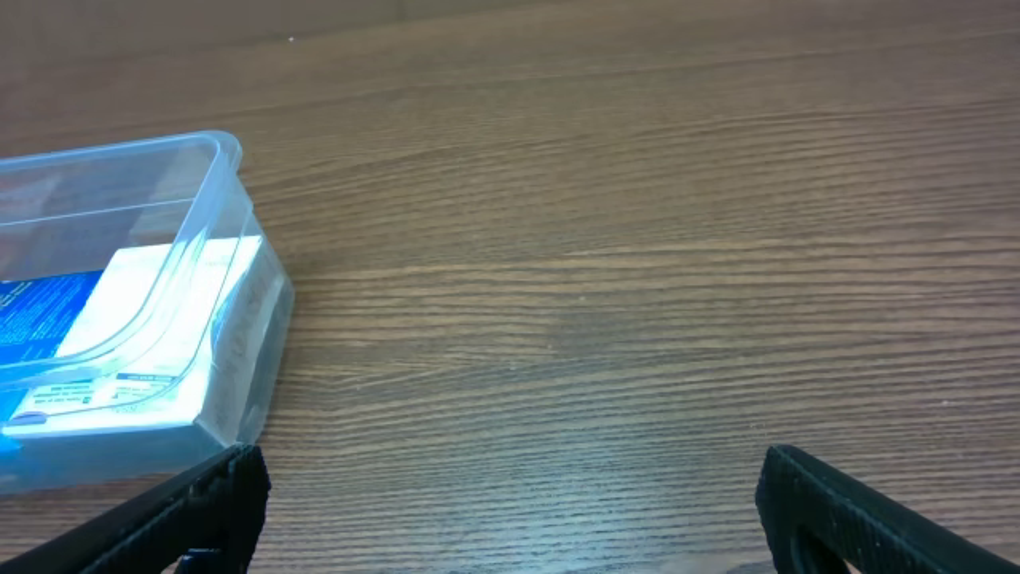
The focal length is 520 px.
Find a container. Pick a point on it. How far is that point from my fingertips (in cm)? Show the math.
Where the fingertips would meet: at (504, 475), depth ≈ 9.5 cm
Container: at (147, 292), depth ≈ 25.2 cm
Forward = object depth - fingertip depth = 25.2 - 9.5 = 15.7 cm
Right of the fingertips ≈ -17.5 cm
Down from the fingertips ≈ -3.1 cm
Total distance = √(forward² + right² + down²) = √(15.7² + (-17.5)² + (-3.1)²) = 23.7 cm
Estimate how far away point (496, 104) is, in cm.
42.0
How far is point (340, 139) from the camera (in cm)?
41.2
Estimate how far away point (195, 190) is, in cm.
26.3
